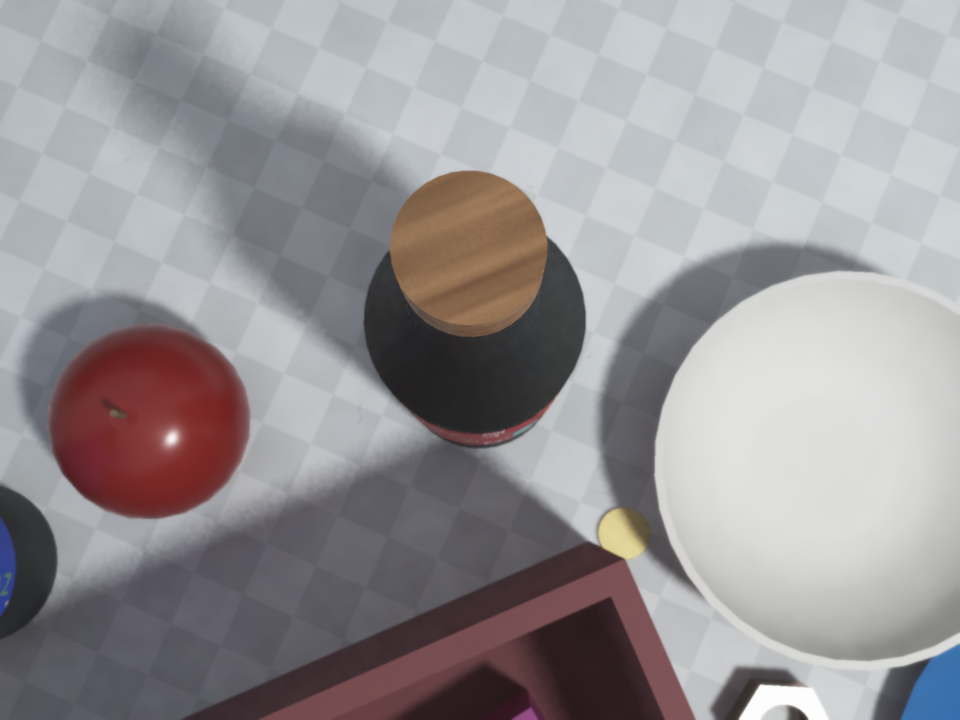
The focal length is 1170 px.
I need to know which is nearer the camera, the coin at x=624, y=532 or the bottle at x=474, y=311.

the bottle

the depth at the bowl at x=822, y=469? No need to be exact.

444 mm

distance from camera to the spot at pixel x=792, y=346? No need to be exact.

440 mm

how about the spot at pixel x=364, y=641, is it farther than 200 mm from the camera

yes

depth from camera for the spot at pixel x=168, y=207
No need to be exact.

461 mm

